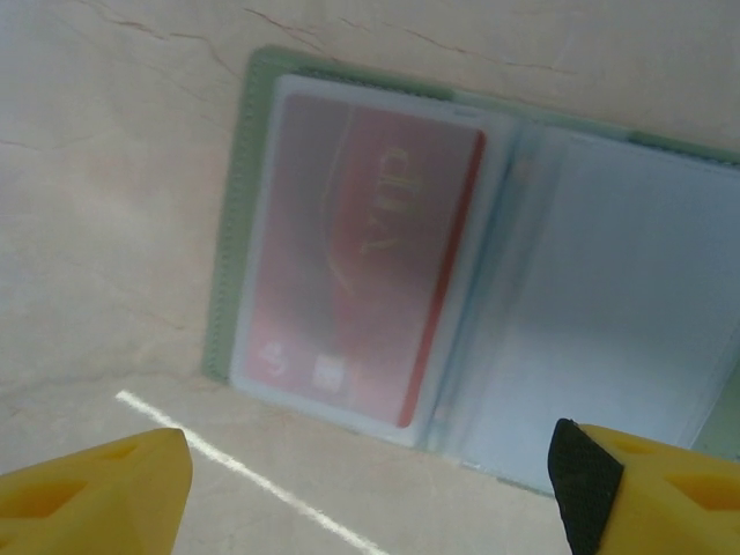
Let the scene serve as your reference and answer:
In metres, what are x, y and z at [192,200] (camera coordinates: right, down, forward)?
(-0.055, -0.025, 0.144)

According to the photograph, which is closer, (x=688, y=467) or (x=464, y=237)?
(x=688, y=467)

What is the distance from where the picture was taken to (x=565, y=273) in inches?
4.67

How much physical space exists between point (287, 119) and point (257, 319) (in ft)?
0.20

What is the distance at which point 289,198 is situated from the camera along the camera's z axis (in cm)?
13.1

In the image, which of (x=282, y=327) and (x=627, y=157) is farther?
(x=282, y=327)

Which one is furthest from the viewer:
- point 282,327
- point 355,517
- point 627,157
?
point 355,517

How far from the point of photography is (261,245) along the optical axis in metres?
0.14

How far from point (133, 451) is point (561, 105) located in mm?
122

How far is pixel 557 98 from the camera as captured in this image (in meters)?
0.11

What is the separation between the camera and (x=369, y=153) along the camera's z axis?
0.401ft

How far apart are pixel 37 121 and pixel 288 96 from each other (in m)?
0.09

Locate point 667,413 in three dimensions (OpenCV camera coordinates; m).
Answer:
(0.081, 0.036, 0.121)

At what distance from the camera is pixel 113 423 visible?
0.17m

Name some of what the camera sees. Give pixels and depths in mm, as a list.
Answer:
- red card (359, 266): 127 mm
- card holder (613, 301): 118 mm

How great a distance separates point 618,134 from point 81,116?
0.16m

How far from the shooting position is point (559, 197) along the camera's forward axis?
0.12 meters

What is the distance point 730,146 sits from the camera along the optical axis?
10.8 cm
